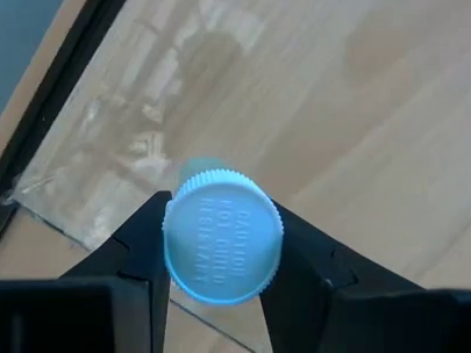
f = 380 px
object width the small bottle:
26 millimetres
camera range to the small bottle:
77 millimetres
